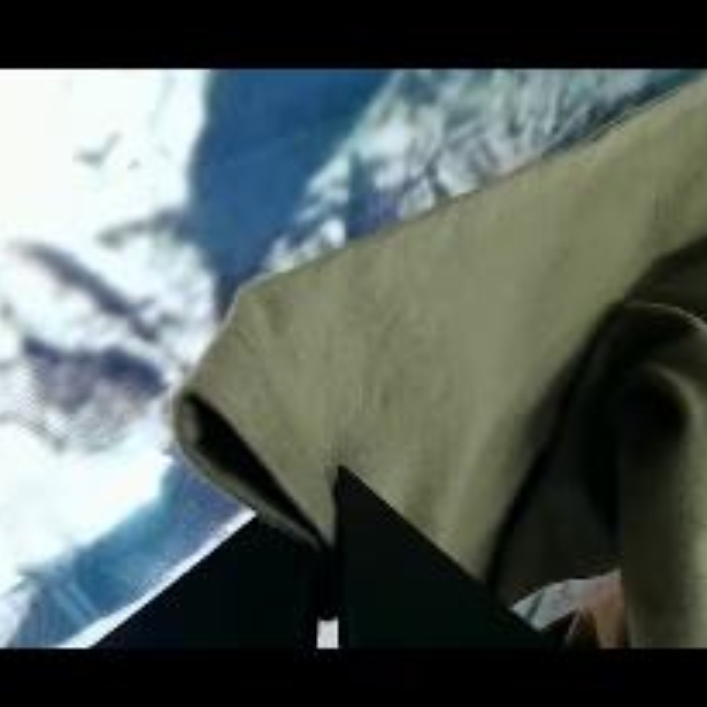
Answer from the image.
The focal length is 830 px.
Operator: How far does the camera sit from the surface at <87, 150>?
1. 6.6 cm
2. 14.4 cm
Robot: 2. 14.4 cm
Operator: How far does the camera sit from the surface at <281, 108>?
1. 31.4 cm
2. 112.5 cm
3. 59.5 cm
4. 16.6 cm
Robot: 4. 16.6 cm
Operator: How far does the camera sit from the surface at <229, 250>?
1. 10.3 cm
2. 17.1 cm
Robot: 2. 17.1 cm
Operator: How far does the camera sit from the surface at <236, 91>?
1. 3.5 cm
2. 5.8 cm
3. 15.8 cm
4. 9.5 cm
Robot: 3. 15.8 cm
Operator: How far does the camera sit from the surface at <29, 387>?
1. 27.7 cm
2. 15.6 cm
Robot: 2. 15.6 cm
